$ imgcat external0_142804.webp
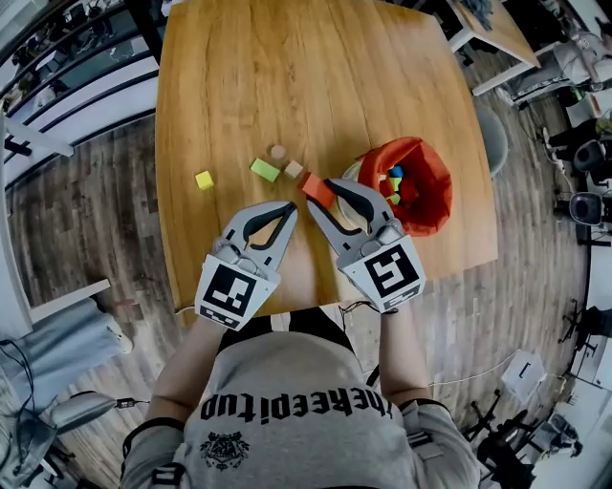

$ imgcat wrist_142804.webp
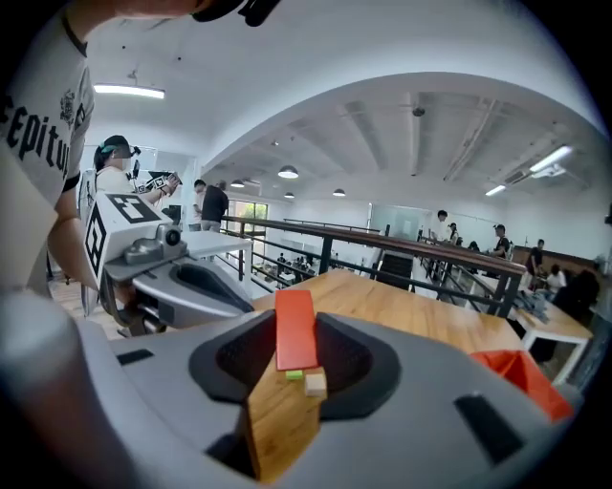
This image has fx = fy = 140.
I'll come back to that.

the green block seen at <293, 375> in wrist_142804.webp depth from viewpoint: 21.0 cm
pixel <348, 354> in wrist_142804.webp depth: 6.7 cm
